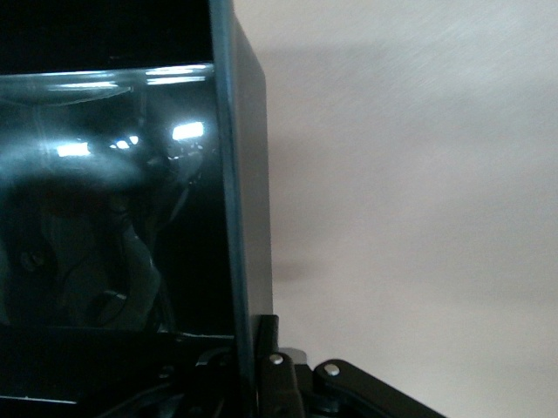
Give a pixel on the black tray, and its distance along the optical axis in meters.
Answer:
(104, 219), 0.205 meters

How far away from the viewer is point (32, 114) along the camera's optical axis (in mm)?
190

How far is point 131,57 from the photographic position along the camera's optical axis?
6.43 inches

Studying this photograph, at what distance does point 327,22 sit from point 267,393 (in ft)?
0.64

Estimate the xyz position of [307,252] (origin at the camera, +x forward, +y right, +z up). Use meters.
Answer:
(0.241, 0.019, -0.030)

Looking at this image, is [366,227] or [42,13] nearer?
[42,13]

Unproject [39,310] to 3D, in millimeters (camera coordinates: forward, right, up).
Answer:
(225, -163, -68)

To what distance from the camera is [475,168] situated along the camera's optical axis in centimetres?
21.5

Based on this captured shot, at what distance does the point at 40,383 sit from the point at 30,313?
4.6 cm

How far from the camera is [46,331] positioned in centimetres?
22.9

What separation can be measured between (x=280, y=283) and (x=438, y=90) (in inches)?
6.49

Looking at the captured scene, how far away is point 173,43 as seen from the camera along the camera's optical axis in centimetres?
15.2

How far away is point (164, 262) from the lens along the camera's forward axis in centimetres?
21.0

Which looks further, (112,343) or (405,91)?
(112,343)

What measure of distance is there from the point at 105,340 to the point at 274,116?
18.7cm

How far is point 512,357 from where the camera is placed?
25.3cm

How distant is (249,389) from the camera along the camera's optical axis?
105 millimetres

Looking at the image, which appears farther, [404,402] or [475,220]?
[475,220]
